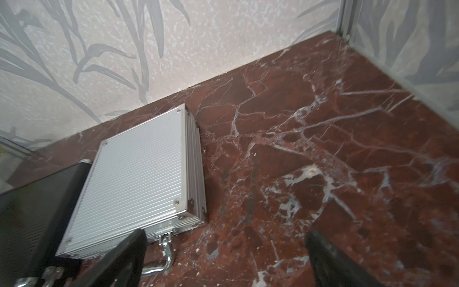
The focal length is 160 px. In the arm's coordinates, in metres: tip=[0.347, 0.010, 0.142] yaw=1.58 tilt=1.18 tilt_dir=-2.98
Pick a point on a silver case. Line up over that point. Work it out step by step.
Silver case: pixel (144, 186)
Spot straight below the gripper: (264, 262)
Error right in the picture ≈ -0.153 m
Error up in the picture ≈ 0.084 m
Picture right, in the arm's axes = (cos(yaw), sin(yaw)) = (cos(1.58), sin(1.58)) = (-0.009, 1.000)
Picture up, in the arm's axes = (-sin(yaw), cos(yaw)) = (-1.000, -0.009)
Move = error right * picture right + error up * picture up = -0.153 * (-0.009, 1.000) + 0.084 * (-1.000, -0.009) = (-0.083, -0.154) m
New position = tip + move = (0.347, 0.010) + (-0.083, -0.154) = (0.264, -0.144) m
Length of the move = sqrt((-0.083)^2 + (-0.154)^2) = 0.175 m
Lined up already (within 0.02 m)? 0.175 >= 0.02, so no
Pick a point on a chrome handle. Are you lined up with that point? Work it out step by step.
Chrome handle: pixel (153, 268)
Spot straight below the gripper: (264, 262)
Error right in the picture ≈ -0.154 m
Error up in the picture ≈ -0.005 m
Picture right, in the arm's axes = (cos(yaw), sin(yaw)) = (cos(1.58), sin(1.58)) = (-0.009, 1.000)
Picture up, in the arm's axes = (-sin(yaw), cos(yaw)) = (-1.000, -0.009)
Move = error right * picture right + error up * picture up = -0.154 * (-0.009, 1.000) + (-0.005) * (-1.000, -0.009) = (0.006, -0.154) m
New position = tip + move = (0.347, 0.010) + (0.006, -0.154) = (0.353, -0.144) m
Length of the move = sqrt(0.006^2 + (-0.154)^2) = 0.154 m
Lined up (within 0.02 m)? 0.154 >= 0.02, so no
